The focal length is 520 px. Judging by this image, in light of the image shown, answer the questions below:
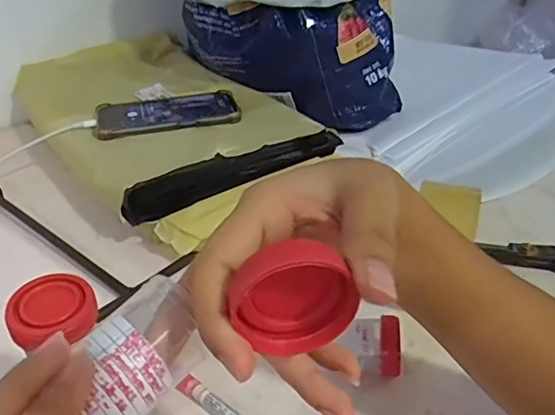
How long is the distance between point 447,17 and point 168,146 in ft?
3.469

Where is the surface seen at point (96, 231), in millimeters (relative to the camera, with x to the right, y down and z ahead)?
(-190, 25, 549)

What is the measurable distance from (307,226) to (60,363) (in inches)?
4.09

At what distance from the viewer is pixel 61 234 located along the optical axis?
0.540 metres

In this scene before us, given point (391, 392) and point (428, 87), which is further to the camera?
point (428, 87)

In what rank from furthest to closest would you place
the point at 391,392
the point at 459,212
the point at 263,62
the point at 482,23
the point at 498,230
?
the point at 482,23
the point at 263,62
the point at 498,230
the point at 459,212
the point at 391,392

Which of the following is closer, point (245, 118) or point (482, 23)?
point (245, 118)

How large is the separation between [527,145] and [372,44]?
0.830 ft

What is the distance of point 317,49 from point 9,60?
0.431 m

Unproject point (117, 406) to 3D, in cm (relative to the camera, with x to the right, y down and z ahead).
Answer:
(-5.6, 7.0, 18.3)

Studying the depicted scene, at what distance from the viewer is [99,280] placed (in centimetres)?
47.4

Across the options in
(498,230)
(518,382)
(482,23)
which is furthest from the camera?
(482,23)

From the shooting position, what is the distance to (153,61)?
0.810 m

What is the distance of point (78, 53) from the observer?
2.511 feet

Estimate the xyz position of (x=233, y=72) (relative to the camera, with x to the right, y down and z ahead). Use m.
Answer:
(-0.058, -0.178, 0.690)

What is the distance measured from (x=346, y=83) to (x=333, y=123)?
5.3cm

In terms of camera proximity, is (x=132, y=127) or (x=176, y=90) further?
(x=176, y=90)

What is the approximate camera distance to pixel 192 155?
1.766ft

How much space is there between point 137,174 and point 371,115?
33.6cm

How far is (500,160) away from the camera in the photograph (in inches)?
28.94

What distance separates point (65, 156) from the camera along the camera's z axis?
59.5 centimetres

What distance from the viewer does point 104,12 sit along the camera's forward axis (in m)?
0.775

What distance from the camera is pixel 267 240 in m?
0.200
